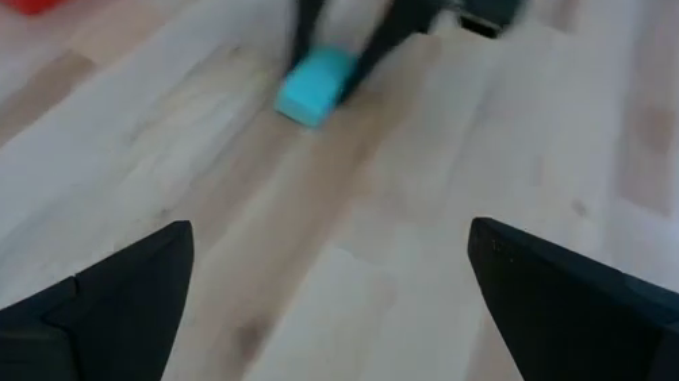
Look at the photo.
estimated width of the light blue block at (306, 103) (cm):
3.3
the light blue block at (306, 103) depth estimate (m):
0.270
